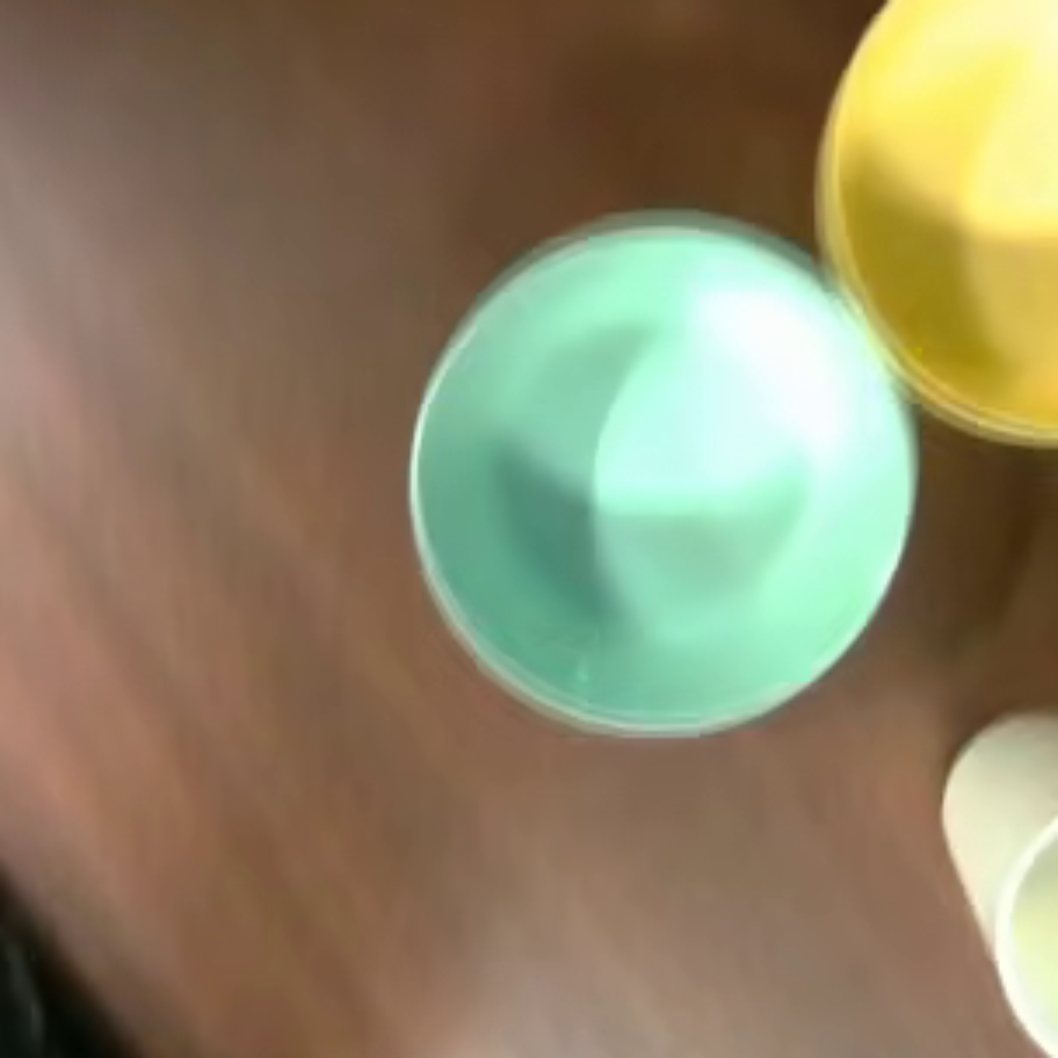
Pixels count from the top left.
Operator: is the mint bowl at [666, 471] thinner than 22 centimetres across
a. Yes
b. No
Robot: a.
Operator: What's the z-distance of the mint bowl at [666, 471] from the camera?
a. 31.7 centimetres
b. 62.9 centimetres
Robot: a.
